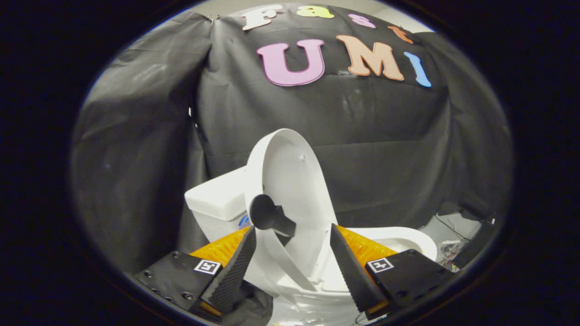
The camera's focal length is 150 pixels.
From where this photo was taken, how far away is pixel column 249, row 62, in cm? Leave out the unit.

56.1

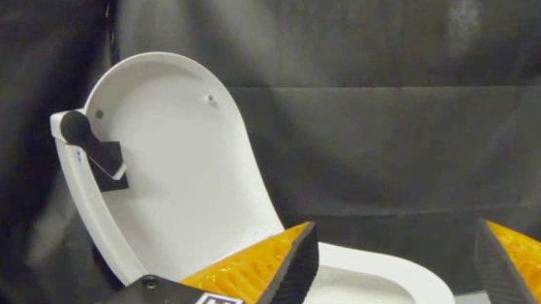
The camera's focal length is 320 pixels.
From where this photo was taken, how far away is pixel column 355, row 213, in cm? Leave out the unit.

81.7

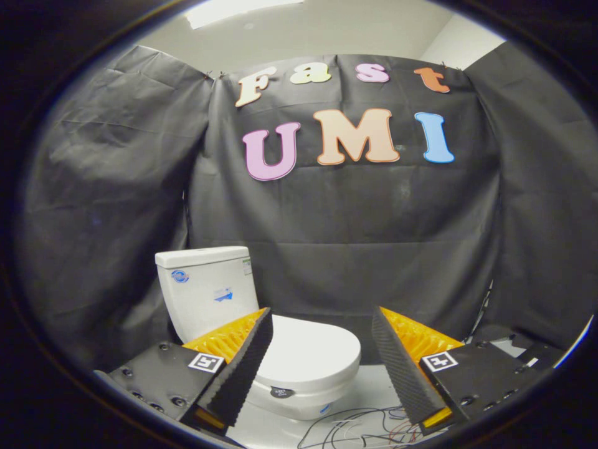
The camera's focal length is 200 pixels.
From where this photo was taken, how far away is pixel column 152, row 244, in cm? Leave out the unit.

75.4

